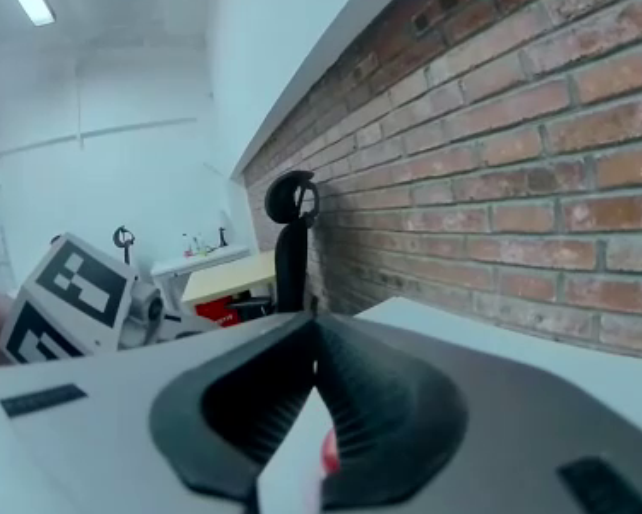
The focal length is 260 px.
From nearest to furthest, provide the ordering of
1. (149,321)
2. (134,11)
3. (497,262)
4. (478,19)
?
(149,321), (478,19), (497,262), (134,11)

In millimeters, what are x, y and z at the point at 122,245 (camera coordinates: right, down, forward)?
(-1545, -20, 1760)

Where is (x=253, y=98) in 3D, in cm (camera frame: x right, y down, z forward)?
(-30.7, -68.3, 96.9)

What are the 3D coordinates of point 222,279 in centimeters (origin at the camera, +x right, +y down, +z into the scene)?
(-51.7, 12.9, 135.4)

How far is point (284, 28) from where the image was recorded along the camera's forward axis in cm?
54.8

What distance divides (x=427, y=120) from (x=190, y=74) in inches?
105.11

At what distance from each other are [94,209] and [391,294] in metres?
2.482

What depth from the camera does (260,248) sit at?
7.733 ft

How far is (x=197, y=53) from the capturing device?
1.991 meters

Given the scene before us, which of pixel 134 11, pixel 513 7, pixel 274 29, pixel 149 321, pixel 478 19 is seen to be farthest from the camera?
pixel 134 11

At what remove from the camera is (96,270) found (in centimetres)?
14.4

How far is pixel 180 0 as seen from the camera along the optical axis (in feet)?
4.596

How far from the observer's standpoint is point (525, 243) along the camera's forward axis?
1.187 ft

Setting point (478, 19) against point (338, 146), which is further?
point (338, 146)

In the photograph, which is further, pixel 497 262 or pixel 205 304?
pixel 205 304

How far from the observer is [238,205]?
2347 mm

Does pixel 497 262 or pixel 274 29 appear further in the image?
pixel 274 29

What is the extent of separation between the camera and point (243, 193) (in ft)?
7.698

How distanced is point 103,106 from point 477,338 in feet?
9.936

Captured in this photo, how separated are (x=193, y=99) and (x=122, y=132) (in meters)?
0.755

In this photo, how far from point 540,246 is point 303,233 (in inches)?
24.57

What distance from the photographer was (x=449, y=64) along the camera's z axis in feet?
1.137

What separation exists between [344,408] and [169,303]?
83.78 inches
